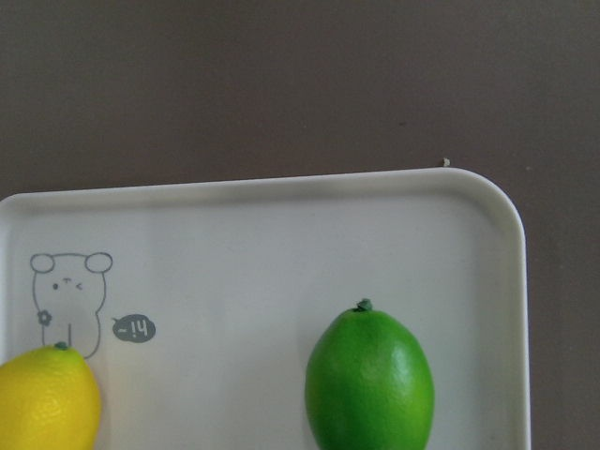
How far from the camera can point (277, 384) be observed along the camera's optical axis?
0.23 metres

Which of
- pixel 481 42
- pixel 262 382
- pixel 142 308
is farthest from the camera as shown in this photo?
pixel 142 308

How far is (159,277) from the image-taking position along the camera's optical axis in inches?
9.67

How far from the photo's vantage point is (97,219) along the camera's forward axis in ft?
0.84

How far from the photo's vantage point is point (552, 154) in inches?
7.77

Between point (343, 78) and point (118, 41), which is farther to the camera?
point (118, 41)

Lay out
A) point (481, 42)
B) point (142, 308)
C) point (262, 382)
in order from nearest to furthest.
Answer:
1. point (481, 42)
2. point (262, 382)
3. point (142, 308)

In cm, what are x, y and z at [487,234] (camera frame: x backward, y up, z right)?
(-20.1, -0.5, 8.6)

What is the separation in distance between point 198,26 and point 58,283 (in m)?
0.17

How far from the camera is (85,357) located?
257 millimetres

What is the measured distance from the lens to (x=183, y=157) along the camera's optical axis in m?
0.25

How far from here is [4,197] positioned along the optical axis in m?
0.28

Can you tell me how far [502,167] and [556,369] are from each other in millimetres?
94

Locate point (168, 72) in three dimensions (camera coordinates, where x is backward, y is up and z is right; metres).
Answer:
(-0.251, 0.087, -0.077)

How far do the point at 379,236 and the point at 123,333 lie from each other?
0.514ft

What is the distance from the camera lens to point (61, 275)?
0.26 meters

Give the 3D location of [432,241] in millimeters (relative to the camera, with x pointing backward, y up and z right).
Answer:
(-208, -9, 63)

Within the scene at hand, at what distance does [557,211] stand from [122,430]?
25.7 cm

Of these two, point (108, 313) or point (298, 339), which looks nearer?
point (298, 339)

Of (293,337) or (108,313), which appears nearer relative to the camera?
(293,337)

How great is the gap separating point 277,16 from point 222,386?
0.20 metres

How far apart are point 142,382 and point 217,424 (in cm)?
5.0

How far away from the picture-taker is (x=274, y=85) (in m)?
0.23
